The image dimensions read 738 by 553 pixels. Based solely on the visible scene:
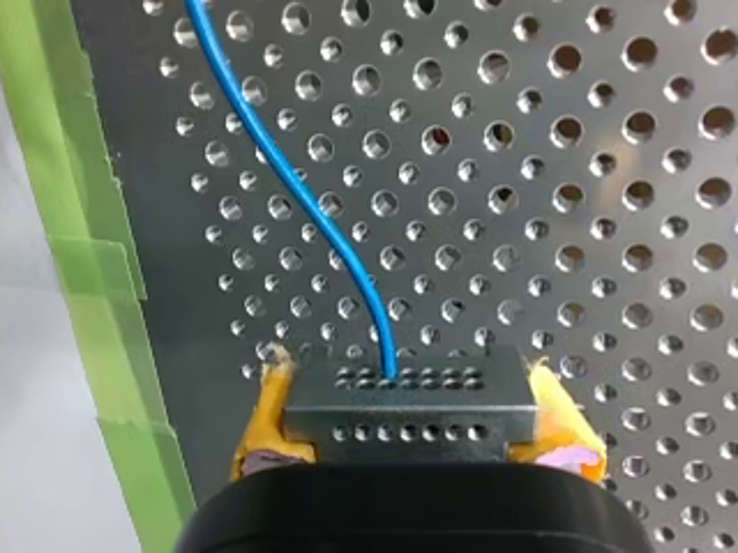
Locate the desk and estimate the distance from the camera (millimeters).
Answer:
(653, 231), 207 millimeters

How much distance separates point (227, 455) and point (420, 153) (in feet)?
0.556

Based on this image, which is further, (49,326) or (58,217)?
(49,326)

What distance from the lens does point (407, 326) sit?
25.1cm

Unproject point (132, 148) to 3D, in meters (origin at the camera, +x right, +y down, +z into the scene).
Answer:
(-0.086, -0.047, 0.259)

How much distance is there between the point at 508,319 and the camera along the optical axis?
237mm

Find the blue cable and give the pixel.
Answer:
[296,190]

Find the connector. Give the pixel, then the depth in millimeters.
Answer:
[413, 406], 110 millimeters

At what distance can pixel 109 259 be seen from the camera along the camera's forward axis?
0.287 metres

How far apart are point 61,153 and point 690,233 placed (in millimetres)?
226

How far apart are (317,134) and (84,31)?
90 mm

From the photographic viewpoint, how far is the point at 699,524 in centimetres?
24.4

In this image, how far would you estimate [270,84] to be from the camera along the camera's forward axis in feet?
0.756

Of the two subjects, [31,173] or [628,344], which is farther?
[31,173]

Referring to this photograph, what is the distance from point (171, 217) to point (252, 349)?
6.0cm

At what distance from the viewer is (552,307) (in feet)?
0.749

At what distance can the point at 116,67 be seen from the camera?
248 millimetres

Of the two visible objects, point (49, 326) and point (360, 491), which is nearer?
point (360, 491)

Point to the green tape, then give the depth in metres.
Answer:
[88, 300], 0.300 metres

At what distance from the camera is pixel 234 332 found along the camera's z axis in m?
0.280

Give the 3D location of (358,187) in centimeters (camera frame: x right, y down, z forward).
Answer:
(-0.3, -3.0, 23.5)
